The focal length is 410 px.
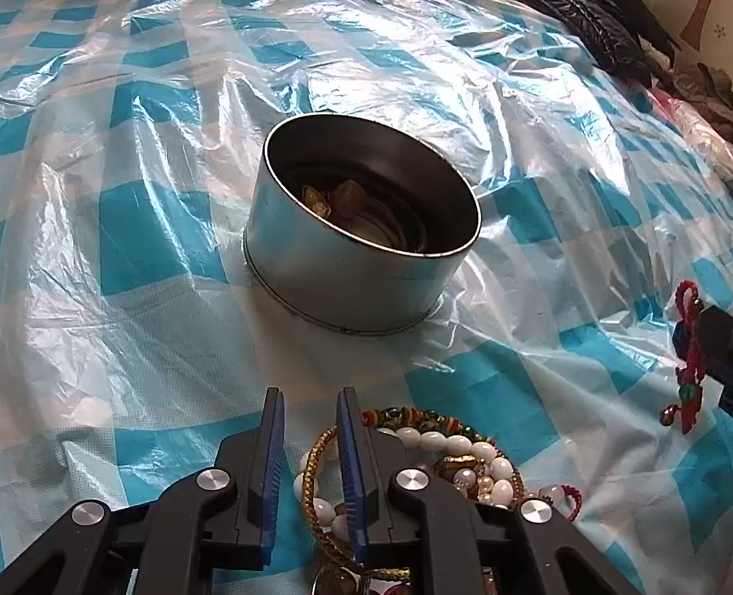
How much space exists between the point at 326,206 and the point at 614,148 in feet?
1.069

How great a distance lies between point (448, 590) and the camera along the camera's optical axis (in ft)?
0.165

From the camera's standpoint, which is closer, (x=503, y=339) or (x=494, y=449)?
(x=494, y=449)

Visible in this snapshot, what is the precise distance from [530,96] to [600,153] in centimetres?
12.9

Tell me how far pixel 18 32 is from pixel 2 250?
374mm

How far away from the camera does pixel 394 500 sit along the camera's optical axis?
75mm

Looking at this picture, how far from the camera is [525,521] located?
6.6 cm

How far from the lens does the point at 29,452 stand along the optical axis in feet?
0.293

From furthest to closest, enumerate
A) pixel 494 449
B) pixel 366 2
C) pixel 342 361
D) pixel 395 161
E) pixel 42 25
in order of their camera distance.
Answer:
pixel 366 2, pixel 42 25, pixel 395 161, pixel 342 361, pixel 494 449

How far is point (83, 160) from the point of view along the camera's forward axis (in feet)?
0.530

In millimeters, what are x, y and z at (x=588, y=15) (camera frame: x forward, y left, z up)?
(702, -565, 660)

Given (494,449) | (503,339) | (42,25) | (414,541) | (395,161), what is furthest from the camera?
(42,25)

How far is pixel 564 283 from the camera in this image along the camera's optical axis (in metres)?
0.228

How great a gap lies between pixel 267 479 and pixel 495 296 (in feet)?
0.532

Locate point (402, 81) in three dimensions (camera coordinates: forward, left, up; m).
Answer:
(0.317, -0.036, 0.184)

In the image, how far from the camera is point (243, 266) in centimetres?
16.8

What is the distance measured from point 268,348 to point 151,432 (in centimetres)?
5.3

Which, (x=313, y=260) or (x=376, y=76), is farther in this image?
(x=376, y=76)

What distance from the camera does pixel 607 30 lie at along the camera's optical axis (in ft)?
2.241

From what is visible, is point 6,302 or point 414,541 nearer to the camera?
point 414,541

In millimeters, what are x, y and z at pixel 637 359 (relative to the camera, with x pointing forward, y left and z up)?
(200, -160, -35)

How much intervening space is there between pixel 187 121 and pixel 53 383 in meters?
0.166

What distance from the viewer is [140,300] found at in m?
0.138
